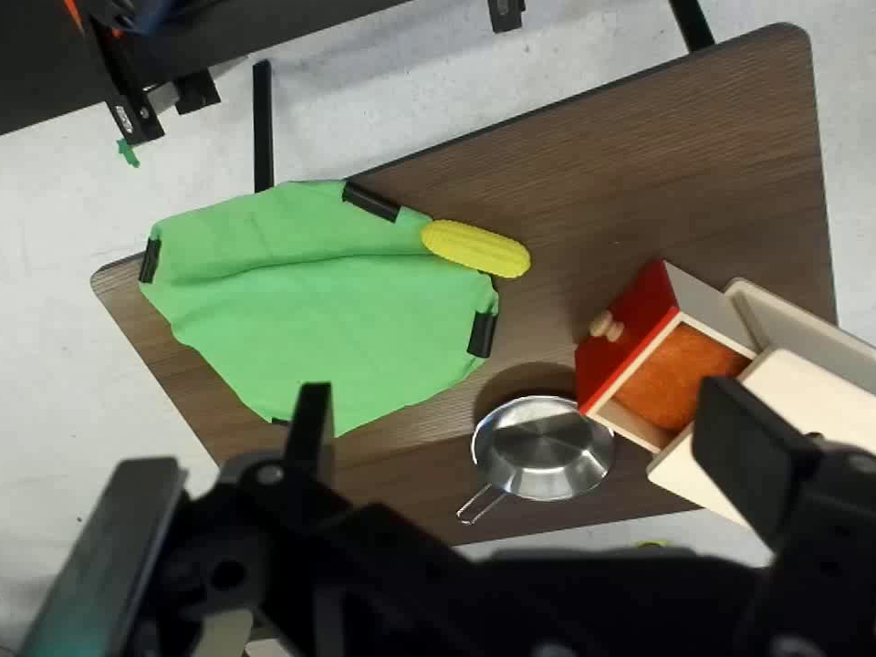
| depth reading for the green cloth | 63.2 centimetres |
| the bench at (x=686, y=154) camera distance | 50.5 centimetres |
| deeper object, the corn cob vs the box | The corn cob |
